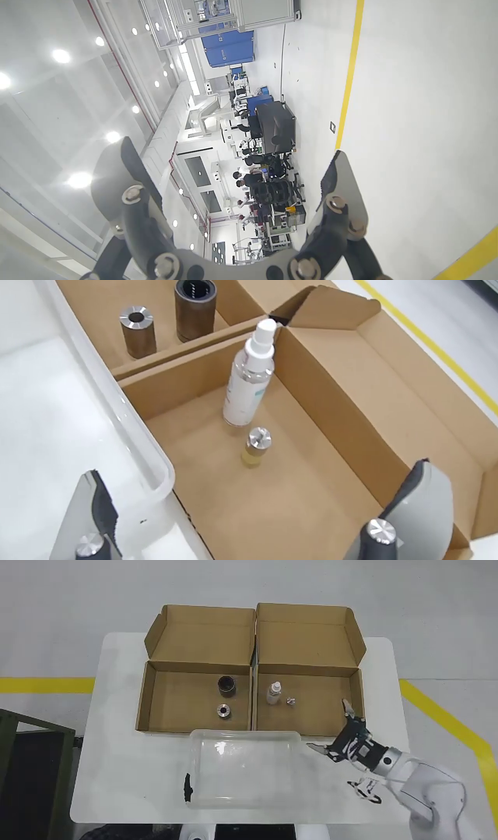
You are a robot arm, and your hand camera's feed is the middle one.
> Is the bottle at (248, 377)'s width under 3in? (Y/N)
Y
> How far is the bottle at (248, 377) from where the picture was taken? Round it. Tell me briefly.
From the viewpoint of this photo, the bottle at (248, 377) is 0.25m away.
